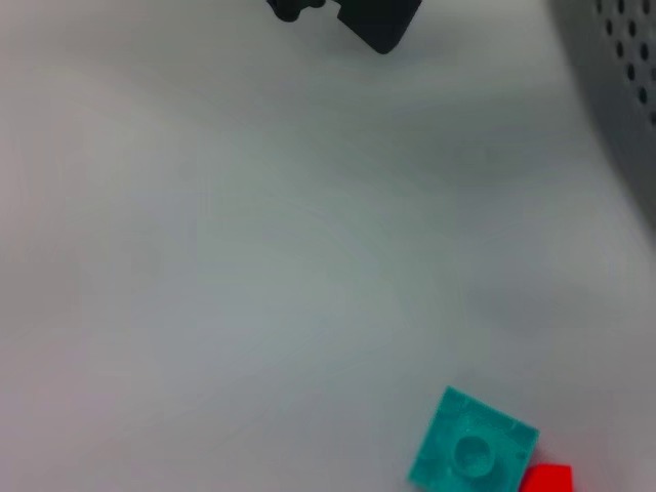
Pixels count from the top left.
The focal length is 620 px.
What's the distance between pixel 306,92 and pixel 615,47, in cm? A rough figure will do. about 12 cm
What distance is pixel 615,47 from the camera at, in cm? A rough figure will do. about 22 cm
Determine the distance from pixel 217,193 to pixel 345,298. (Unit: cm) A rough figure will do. about 7 cm
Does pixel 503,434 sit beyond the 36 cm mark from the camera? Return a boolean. false
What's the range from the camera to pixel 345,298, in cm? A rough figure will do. about 23 cm
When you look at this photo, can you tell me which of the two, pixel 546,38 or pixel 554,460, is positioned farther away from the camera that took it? pixel 546,38
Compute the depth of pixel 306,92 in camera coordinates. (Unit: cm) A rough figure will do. about 26 cm
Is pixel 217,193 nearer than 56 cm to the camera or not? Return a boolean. true
